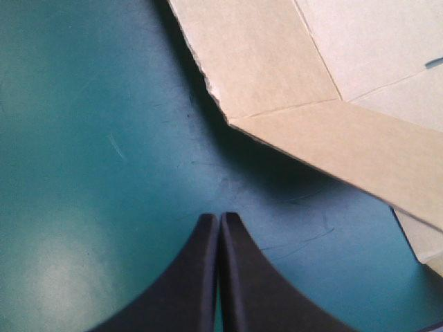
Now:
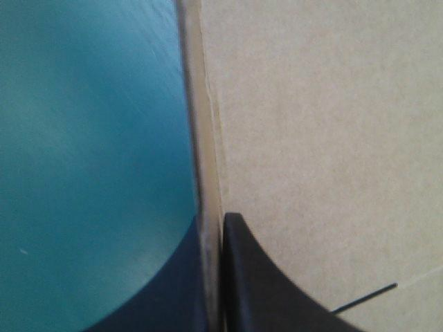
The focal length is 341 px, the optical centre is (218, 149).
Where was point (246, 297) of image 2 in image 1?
on the gripper
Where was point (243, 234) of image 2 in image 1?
on the gripper
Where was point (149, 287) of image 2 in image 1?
on the gripper
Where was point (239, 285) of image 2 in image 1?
on the gripper
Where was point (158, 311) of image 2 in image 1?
on the gripper
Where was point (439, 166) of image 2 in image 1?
out of view
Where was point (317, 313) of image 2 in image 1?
on the gripper
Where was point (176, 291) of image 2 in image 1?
on the gripper
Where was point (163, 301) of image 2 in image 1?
on the gripper
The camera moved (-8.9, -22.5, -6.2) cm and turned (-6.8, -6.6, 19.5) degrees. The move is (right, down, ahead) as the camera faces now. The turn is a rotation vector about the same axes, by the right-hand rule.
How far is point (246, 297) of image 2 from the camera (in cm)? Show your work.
In image 1: it moves with the camera, so can't triangulate
Depth by eye ≈ 7.0 cm
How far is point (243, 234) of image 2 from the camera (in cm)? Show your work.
In image 1: it moves with the camera, so can't triangulate
Depth by eye ≈ 9.9 cm
